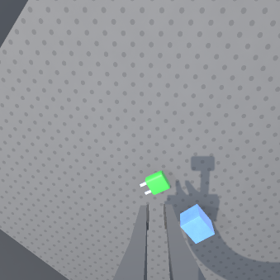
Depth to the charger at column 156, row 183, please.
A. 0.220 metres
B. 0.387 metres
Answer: B
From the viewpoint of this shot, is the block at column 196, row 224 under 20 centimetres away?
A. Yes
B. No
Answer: B
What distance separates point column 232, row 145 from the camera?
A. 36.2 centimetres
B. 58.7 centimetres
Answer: A
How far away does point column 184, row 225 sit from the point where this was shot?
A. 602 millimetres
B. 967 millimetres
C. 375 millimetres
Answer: C
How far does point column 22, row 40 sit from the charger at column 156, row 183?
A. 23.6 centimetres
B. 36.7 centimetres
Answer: B
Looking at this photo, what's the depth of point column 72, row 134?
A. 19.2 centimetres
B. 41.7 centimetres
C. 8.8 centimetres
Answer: B
